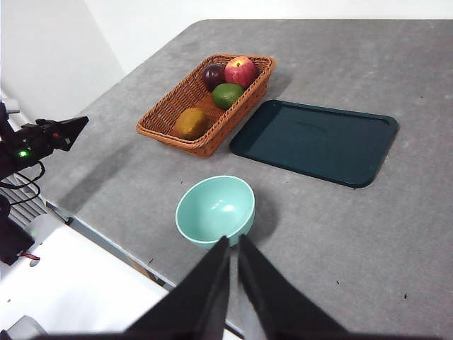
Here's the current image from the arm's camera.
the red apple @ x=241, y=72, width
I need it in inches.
About 2.8 inches
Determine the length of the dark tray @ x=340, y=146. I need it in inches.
About 10.5 inches
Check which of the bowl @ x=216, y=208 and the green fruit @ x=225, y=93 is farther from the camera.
The green fruit
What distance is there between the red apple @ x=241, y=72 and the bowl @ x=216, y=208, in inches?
About 12.4 inches
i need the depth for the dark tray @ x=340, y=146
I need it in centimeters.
About 53.8 centimeters
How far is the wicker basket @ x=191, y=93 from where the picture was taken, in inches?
About 28.8 inches
